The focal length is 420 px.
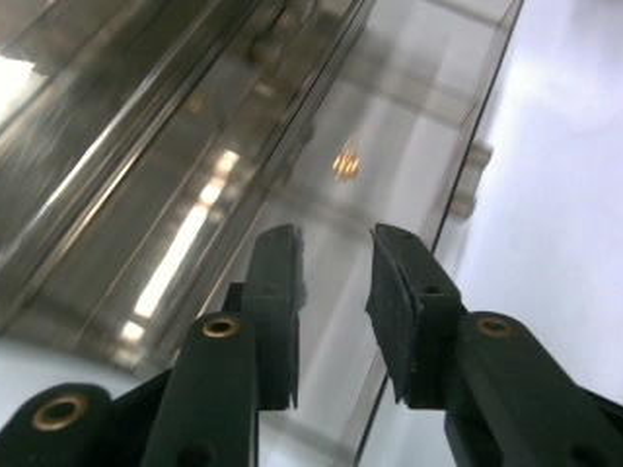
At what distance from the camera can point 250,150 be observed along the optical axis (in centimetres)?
21.1

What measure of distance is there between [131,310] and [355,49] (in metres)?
0.18

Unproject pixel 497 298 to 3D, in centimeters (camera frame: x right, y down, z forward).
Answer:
(8.4, 3.0, 19.5)

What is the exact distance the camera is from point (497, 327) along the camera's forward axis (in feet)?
0.23

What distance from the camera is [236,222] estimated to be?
0.20 metres

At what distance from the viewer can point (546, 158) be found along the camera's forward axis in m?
0.23

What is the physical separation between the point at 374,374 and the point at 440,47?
7.47 inches

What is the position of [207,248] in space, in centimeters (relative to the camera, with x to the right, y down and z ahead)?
(-4.7, 0.7, 19.0)

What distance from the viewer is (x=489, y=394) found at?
58mm

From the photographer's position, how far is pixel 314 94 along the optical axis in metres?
0.23

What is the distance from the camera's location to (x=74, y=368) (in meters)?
0.17

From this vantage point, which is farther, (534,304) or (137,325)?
(534,304)

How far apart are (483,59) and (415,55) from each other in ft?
0.13

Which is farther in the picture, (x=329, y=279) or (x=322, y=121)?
(x=322, y=121)

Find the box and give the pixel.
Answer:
(74, 146)

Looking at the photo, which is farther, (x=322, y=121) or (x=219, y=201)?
(x=322, y=121)

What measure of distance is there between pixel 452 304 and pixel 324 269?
12.0 centimetres

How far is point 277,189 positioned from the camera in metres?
0.20
